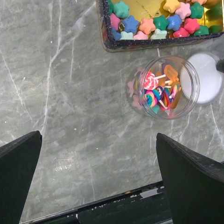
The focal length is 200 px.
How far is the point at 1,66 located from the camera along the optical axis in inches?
10.30

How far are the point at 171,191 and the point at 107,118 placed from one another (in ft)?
0.642

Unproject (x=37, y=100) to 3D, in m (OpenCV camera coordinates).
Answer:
(-0.104, -0.016, 0.276)

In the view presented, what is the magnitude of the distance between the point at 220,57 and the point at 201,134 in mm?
134

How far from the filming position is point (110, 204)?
31.6 centimetres

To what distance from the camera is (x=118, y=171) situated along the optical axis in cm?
31.5

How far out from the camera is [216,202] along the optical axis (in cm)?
6.9

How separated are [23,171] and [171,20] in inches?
11.18

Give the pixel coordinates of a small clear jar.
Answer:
[163, 89]

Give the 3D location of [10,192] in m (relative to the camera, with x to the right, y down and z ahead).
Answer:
(-0.052, 0.042, 0.101)

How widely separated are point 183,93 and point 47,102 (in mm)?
209

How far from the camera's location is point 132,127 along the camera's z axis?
1.030ft

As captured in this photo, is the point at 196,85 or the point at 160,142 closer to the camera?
the point at 160,142

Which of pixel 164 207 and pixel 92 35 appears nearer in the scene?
pixel 92 35

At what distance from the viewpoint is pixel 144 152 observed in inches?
12.72

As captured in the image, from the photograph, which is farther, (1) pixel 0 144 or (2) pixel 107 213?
(2) pixel 107 213

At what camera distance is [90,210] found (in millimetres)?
308

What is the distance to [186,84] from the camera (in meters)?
0.323
